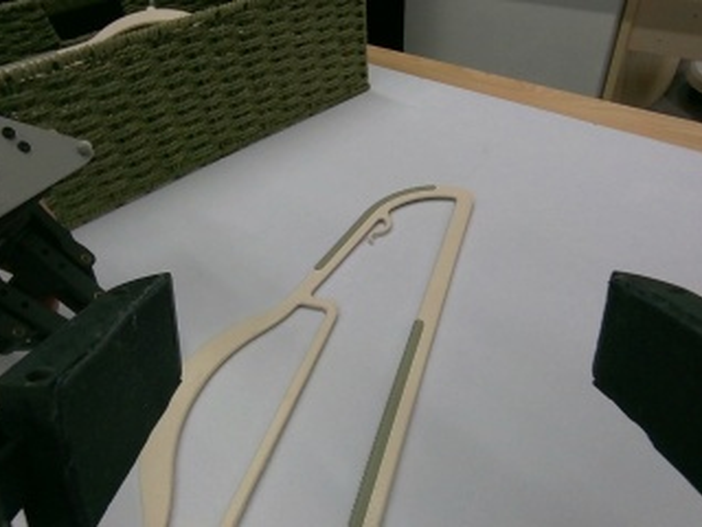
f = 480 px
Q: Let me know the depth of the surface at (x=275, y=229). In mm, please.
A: 348 mm
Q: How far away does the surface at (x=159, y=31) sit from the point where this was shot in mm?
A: 352 mm
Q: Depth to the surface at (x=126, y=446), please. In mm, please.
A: 73 mm
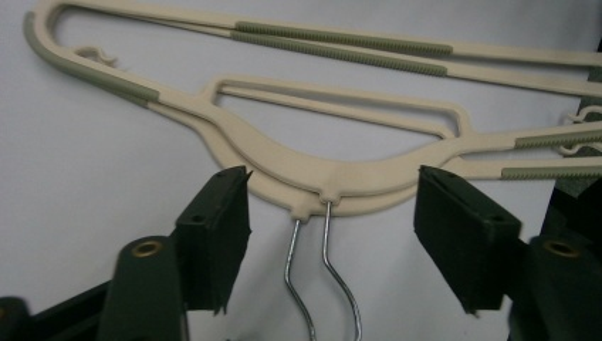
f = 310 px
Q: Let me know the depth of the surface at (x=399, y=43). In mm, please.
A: 212 mm
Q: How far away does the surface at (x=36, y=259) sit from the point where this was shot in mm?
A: 134 mm
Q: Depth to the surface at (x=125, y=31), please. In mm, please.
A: 211 mm
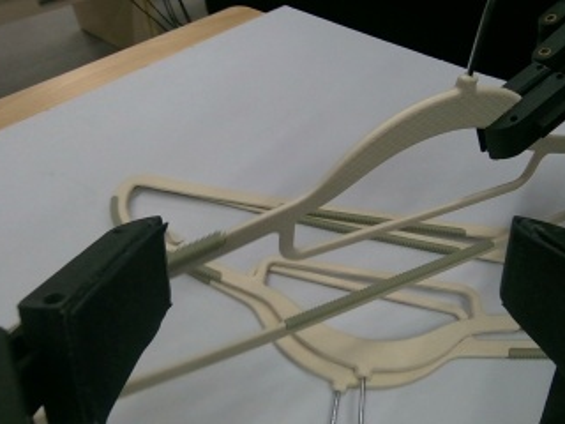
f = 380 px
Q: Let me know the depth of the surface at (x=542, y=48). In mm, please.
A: 185 mm
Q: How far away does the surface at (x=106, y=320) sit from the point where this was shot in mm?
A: 69 mm
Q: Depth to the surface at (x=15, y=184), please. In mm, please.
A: 333 mm
